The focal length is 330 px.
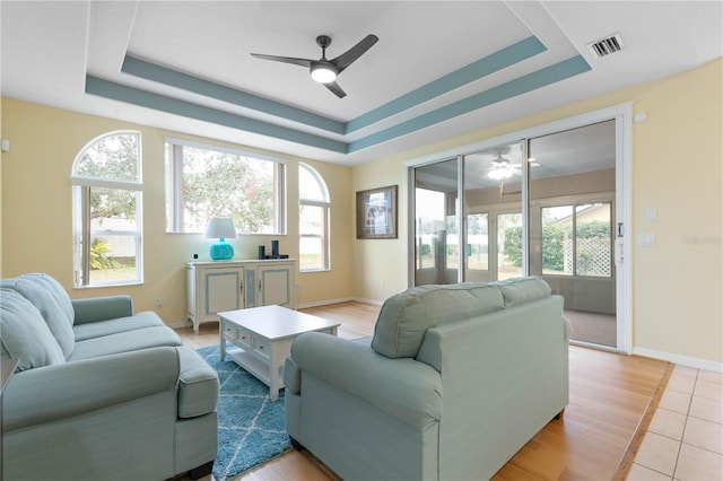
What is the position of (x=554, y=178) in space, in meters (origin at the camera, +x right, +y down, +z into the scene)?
(2.09, -0.67, 3.64)

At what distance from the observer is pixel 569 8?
2.11 metres

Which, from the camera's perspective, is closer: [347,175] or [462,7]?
[462,7]

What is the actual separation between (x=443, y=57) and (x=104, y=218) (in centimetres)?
407

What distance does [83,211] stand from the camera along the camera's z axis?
3.71 metres

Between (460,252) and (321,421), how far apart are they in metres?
3.47

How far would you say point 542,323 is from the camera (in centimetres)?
175

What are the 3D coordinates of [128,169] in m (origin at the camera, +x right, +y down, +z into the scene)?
(-2.78, -0.84, 3.99)

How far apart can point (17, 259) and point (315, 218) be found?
366 cm

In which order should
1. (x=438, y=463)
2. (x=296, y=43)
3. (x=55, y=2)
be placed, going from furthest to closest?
(x=296, y=43)
(x=55, y=2)
(x=438, y=463)

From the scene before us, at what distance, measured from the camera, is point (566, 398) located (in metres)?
2.02

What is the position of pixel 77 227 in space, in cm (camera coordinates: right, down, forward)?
(-313, -14, 369)

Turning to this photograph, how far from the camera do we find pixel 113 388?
126 centimetres

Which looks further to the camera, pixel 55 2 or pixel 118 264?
pixel 118 264

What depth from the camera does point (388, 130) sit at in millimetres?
4703

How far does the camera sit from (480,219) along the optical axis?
4.33 metres

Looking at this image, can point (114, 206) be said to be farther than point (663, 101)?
Yes

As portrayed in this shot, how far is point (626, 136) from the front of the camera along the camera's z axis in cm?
314

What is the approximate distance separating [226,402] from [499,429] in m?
1.68

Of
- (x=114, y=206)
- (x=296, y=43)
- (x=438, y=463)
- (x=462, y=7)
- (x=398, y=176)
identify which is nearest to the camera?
(x=438, y=463)

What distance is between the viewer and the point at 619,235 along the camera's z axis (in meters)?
3.19

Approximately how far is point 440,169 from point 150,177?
12.5ft

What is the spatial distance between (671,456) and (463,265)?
295 cm
